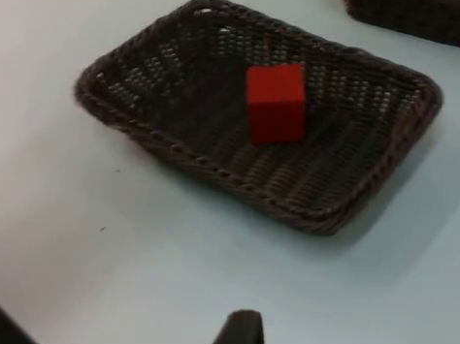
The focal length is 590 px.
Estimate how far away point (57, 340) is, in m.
0.43
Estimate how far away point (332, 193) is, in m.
0.49
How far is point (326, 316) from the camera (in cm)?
43.2
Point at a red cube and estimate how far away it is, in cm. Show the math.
Position in the image: (276, 87)
Opposite edges: (274, 66), (279, 141)
Size in pixels = √((279 − 274)² + (141 − 66)²) = 75 px
Real size ≈ 6.7 cm
Distance = focal length × real size ÷ size in pixels = 590 × 6.7 ÷ 75 = 52.7 cm
